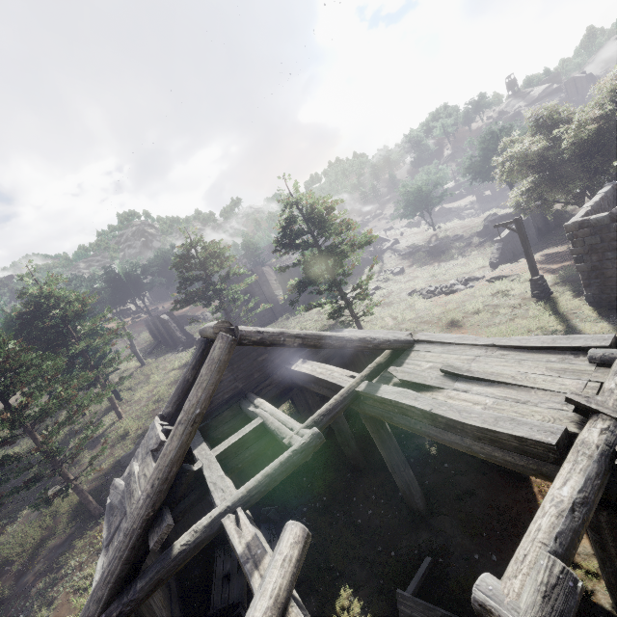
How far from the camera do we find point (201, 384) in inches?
238

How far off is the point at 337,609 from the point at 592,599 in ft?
17.8

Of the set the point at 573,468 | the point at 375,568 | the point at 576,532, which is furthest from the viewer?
the point at 375,568

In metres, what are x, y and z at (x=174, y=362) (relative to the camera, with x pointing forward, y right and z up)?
(31.17, -13.59, -5.41)

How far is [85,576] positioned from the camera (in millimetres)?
10844

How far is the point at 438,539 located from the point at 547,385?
5.99 m

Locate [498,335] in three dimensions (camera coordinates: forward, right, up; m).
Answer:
(14.52, 8.96, -1.29)

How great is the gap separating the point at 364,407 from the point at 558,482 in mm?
4475

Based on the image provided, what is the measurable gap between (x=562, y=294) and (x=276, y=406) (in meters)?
16.8

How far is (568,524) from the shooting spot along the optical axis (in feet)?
11.1

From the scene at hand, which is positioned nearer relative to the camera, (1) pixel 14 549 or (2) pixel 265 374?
(2) pixel 265 374

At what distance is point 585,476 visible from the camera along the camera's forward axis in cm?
370

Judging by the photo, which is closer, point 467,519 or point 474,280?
point 467,519

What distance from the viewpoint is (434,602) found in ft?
22.8

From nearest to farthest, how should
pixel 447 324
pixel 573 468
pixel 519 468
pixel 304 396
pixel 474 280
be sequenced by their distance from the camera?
pixel 573 468 → pixel 519 468 → pixel 304 396 → pixel 447 324 → pixel 474 280

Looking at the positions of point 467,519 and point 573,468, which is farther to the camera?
point 467,519

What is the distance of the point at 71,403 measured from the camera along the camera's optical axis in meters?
13.0

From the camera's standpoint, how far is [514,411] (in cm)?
516

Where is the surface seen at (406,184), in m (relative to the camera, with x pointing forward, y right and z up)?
(48.50, 15.38, 19.48)

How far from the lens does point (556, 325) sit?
14.4 metres

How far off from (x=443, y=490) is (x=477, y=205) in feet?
271

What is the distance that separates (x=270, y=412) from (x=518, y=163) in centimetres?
2712

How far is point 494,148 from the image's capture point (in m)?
42.3
